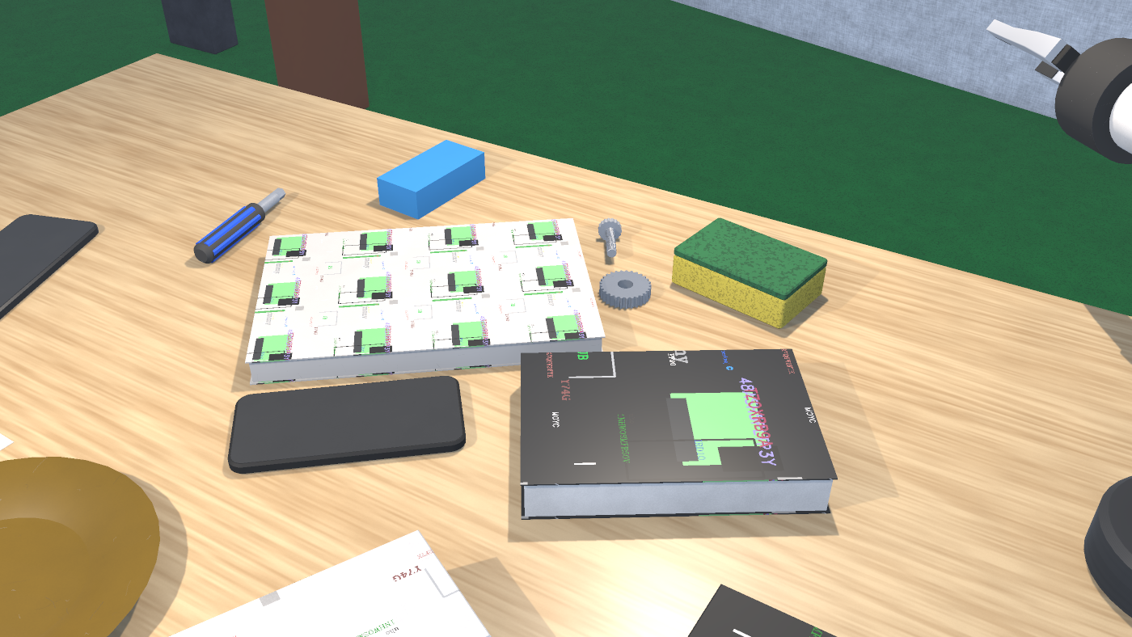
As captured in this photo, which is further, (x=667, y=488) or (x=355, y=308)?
(x=355, y=308)

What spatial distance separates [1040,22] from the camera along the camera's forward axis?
3.034 metres

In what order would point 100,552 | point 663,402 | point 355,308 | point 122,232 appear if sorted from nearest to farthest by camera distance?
point 100,552, point 663,402, point 355,308, point 122,232

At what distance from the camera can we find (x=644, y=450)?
607 millimetres

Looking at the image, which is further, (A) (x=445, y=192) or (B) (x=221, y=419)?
(A) (x=445, y=192)

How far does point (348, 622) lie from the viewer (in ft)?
1.621

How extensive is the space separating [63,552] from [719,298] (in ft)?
1.525

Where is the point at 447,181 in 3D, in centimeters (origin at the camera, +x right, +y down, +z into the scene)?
(-10.2, -11.8, 89.7)

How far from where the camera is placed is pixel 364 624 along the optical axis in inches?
19.41

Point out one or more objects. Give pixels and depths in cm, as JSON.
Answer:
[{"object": "gear", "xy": [625, 289], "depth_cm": 77.9}, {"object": "sponge", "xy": [749, 272], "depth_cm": 75.9}]

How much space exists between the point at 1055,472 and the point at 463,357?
0.383m

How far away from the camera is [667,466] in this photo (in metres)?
0.596

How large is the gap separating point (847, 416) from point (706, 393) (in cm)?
10.0

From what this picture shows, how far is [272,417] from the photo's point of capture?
659 mm

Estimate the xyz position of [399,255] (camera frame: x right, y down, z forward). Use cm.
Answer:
(-12.8, -4.8, 79.7)

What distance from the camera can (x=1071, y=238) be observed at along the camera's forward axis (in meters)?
2.546

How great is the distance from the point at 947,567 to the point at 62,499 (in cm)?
50.1

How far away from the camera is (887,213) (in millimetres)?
2638
